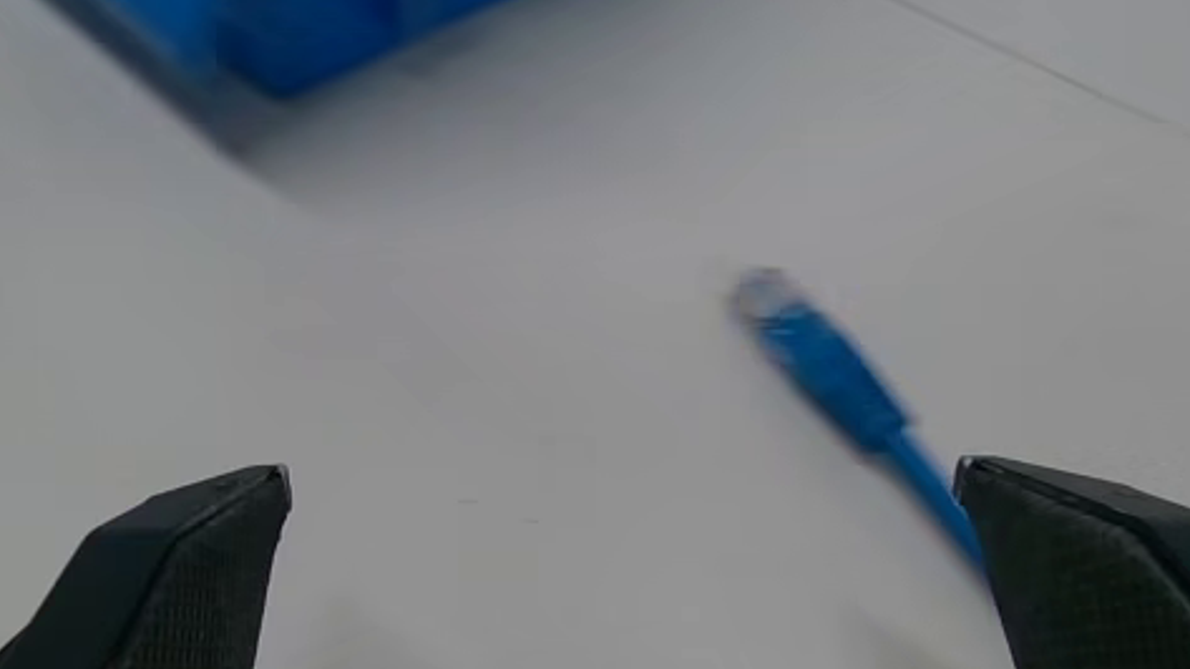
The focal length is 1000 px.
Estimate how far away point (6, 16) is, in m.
0.241
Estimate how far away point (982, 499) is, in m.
0.098
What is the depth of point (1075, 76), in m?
0.250
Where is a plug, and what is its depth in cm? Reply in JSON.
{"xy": [841, 375], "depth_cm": 16.5}
